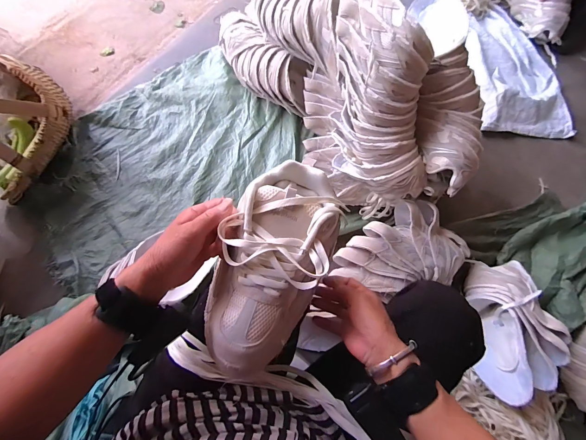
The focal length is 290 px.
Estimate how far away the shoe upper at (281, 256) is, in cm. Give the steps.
Edge pixels: (322, 171), (215, 362)
Actual size ≈ 26.1 cm
Size in the image = √((322 − 215)² + (362 − 171)²) = 219 px
Distance = focal length × actual size / size in the image = 290 × 26.1 / 219 = 34.6 cm
